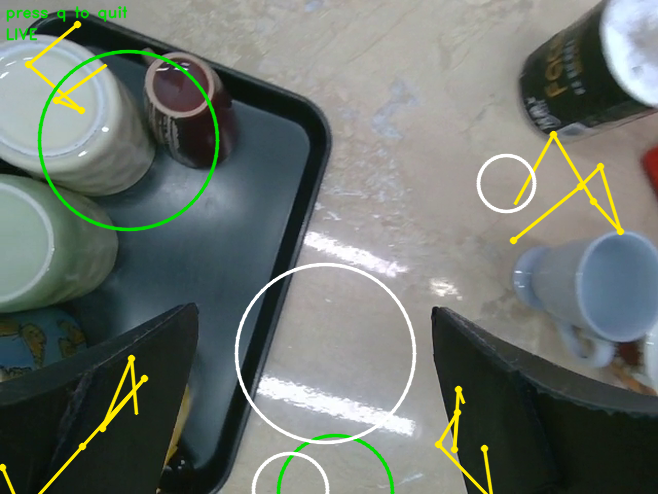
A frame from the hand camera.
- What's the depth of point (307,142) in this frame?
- around 0.352 m
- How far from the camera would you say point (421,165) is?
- around 0.376 m
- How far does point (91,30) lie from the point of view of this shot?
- around 0.304 m
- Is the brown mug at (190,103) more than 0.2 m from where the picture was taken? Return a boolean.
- true
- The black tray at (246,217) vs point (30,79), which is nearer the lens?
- point (30,79)
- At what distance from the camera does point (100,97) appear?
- around 0.242 m
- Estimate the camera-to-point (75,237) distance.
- around 0.244 m
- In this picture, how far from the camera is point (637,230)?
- around 0.425 m
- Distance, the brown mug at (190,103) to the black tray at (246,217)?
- around 0.112 m
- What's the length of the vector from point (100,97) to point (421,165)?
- around 0.262 m
